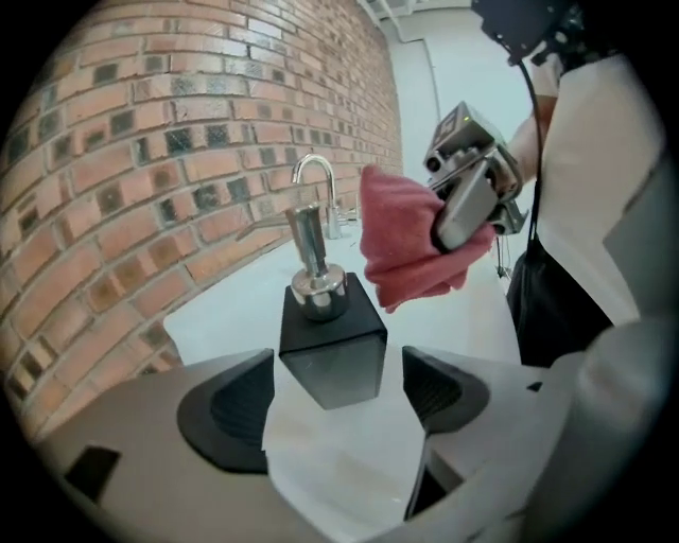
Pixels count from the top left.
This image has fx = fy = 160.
### What's the distance to the chrome pump from the camera position? Reply in plain English.
In this image, the depth of the chrome pump is roughly 0.072 m.

### How far does pixel (257,259) lie from the point of view of this shot? Reply in plain English.
In camera coordinates, pixel (257,259) has a depth of 0.380 m.

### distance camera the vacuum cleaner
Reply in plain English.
I don't see the vacuum cleaner anywhere in the frame.

